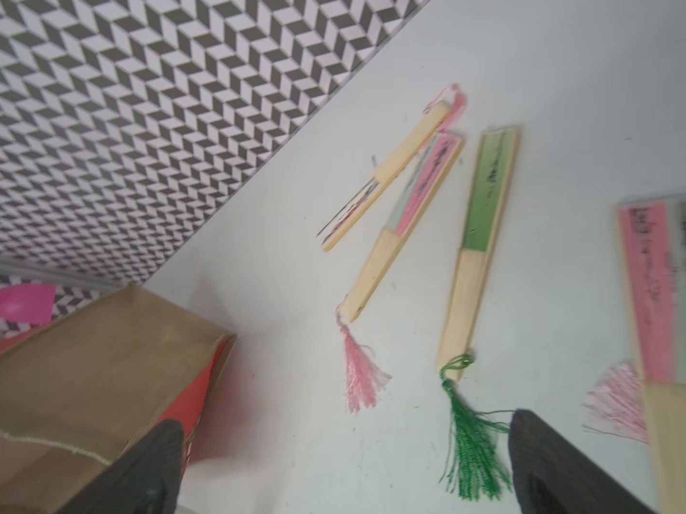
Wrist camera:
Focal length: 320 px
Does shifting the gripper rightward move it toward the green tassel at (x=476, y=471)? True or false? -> True.
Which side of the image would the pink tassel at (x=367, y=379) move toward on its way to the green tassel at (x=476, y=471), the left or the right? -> right
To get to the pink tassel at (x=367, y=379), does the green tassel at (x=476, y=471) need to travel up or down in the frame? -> up
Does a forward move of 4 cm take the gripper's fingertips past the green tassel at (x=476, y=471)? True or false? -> False.
